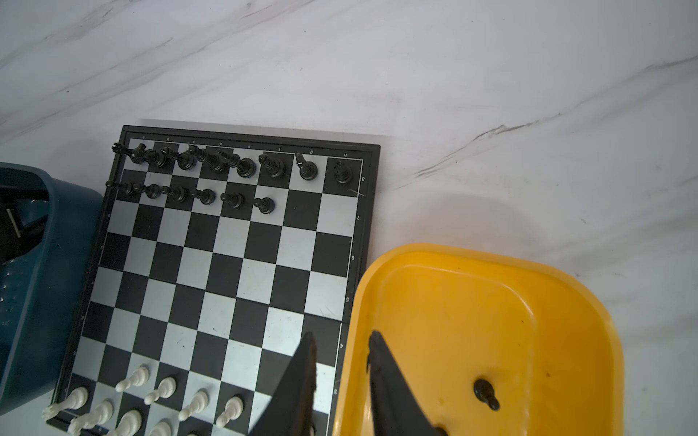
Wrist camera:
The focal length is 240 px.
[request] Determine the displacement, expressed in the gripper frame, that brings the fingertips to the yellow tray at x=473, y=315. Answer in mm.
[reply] The fingertips will meet the yellow tray at x=473, y=315 after a gripper-frame move of 121 mm right, 91 mm down and 90 mm forward.
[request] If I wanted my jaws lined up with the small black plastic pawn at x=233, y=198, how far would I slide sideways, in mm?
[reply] Maybe 104 mm left.
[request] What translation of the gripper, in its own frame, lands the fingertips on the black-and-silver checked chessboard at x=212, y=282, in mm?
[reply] It's 128 mm left, 90 mm down and 129 mm forward in the gripper's frame.
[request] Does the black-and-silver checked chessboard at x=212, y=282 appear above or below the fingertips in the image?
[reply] In the image, the black-and-silver checked chessboard at x=212, y=282 is above the fingertips.
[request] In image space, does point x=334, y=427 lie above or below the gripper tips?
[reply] Point x=334, y=427 appears below the gripper tips in the 2D image.
